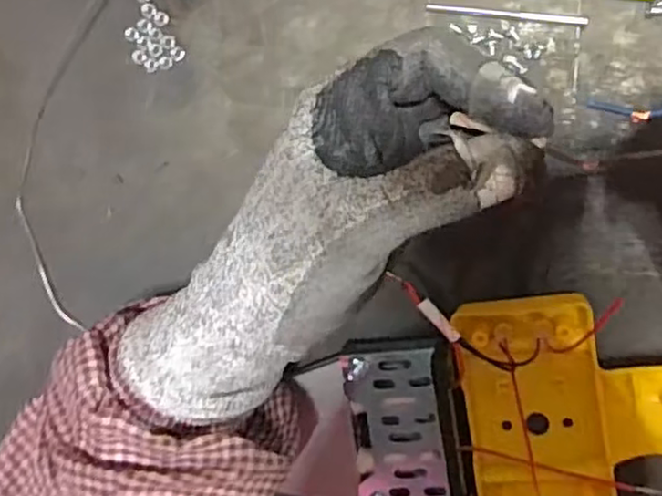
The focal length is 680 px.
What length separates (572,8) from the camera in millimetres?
284

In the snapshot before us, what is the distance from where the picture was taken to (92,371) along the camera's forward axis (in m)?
0.253

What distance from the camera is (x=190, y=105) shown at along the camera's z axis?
0.330 metres

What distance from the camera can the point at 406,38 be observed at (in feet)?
0.697

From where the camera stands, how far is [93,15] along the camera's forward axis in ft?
1.093

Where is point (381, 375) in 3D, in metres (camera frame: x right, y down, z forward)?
(0.023, 0.055, 0.302)

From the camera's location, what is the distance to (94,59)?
1.102ft

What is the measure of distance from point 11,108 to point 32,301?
96 mm

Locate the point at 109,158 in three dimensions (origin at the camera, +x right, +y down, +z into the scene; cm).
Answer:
(-10.8, -4.5, 34.5)

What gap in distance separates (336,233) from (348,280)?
1.7 cm

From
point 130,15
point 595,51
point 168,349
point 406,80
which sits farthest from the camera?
point 130,15

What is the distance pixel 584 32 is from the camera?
284 millimetres

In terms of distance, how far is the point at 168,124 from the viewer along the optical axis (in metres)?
0.334

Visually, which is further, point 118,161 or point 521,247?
point 118,161

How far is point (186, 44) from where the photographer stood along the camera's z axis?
1.072ft

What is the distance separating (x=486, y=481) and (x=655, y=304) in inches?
4.36

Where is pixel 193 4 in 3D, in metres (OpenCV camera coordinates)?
(-0.066, -0.118, 0.324)

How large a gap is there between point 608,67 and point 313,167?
156mm

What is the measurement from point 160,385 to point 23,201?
156mm

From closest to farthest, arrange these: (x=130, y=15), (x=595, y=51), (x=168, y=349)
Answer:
1. (x=168, y=349)
2. (x=595, y=51)
3. (x=130, y=15)

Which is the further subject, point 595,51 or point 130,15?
point 130,15

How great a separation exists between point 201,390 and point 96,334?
47 mm
